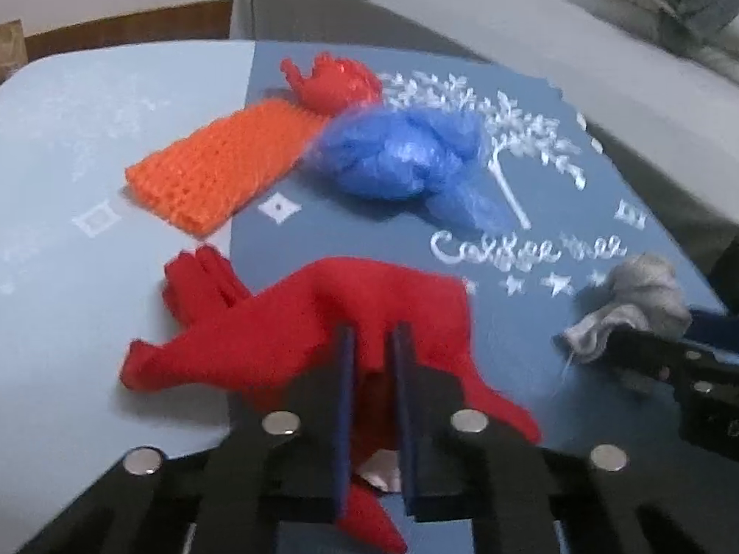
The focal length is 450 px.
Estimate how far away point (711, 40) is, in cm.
111.1
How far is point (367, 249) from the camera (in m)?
0.228
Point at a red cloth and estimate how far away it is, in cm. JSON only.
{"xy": [313, 329], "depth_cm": 13.3}
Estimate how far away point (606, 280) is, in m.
0.234
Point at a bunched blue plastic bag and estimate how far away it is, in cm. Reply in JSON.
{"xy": [402, 160], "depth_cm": 23.0}
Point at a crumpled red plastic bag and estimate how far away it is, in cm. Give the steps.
Location: (332, 83)
Endpoints: (289, 91), (378, 76)
Size in pixels = √((378 - 289)² + (91 - 76)²) = 90 px
Real size ≈ 6.4 cm
Distance from the camera = focal length · real size / size in pixels = 450 · 6.4 / 90 = 32.0 cm
